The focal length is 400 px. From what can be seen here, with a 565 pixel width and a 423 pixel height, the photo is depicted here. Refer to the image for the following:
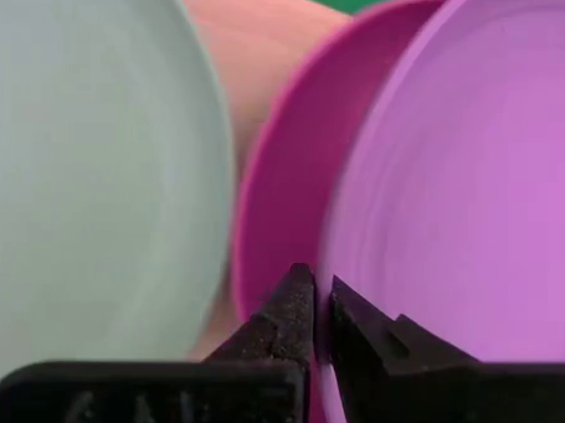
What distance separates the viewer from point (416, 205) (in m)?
0.123

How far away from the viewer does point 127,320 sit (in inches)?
5.47

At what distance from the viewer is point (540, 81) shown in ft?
0.426

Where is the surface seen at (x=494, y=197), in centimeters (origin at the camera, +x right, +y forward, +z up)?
(6.9, 13.3, 0.4)

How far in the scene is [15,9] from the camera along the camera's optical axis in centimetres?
13.1

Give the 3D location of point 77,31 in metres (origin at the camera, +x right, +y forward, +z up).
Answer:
(-0.070, 0.133, 0.061)

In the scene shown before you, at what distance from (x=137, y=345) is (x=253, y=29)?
12.9cm

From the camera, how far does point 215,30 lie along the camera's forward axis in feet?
0.521

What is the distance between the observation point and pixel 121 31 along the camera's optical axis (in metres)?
0.133

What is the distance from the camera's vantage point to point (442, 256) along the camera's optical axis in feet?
0.424

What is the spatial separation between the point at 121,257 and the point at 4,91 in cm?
7.0

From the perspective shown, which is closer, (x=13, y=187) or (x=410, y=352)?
(x=410, y=352)

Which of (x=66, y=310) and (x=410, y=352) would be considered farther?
(x=66, y=310)

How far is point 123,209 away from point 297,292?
8.4cm

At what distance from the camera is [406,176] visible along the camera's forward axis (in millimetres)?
119

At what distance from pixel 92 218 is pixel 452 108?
125mm
